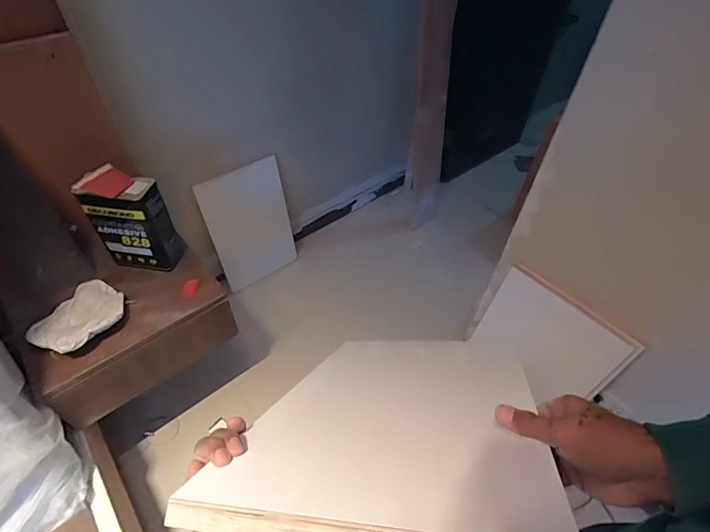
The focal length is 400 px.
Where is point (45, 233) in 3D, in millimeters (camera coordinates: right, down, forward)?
(-751, -80, 963)

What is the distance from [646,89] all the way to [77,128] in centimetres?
125.6

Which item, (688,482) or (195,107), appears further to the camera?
(195,107)

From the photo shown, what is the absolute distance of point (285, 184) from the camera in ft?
5.20

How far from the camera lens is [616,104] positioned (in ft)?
2.80

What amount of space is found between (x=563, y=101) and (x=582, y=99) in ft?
5.65

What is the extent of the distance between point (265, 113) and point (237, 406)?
95.2 centimetres

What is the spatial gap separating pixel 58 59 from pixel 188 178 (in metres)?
0.60

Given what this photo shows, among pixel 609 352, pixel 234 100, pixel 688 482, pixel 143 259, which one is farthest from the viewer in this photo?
pixel 234 100

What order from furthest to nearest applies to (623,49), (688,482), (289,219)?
(289,219) > (623,49) > (688,482)

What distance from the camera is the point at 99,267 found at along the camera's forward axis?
102.5 centimetres

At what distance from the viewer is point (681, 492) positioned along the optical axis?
1.021 ft

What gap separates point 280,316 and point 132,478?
31.78 inches

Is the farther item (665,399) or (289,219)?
(289,219)

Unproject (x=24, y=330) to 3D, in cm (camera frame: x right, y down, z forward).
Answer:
(-76.2, 15.0, 91.5)

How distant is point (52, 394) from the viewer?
831 millimetres

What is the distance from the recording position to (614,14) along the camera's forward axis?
2.161ft

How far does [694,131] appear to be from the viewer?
0.82 meters

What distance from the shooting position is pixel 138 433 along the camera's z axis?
1223 mm

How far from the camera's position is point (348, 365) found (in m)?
0.73

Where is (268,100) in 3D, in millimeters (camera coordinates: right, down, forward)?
(-254, -488, 1166)

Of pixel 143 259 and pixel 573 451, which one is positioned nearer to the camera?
pixel 573 451

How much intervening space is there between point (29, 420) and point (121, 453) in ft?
1.66
